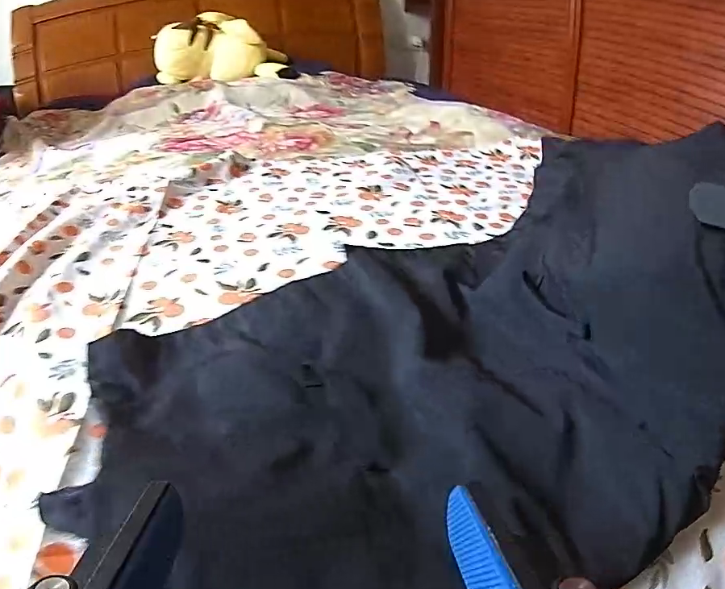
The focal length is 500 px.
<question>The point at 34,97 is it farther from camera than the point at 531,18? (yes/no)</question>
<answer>yes</answer>
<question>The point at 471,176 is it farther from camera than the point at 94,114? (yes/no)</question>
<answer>no</answer>
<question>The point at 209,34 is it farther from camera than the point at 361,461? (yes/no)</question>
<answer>yes</answer>
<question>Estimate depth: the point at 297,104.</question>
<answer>around 1.34 m</answer>
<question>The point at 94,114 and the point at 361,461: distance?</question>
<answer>around 1.46 m</answer>
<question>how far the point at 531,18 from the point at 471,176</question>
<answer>around 0.80 m</answer>
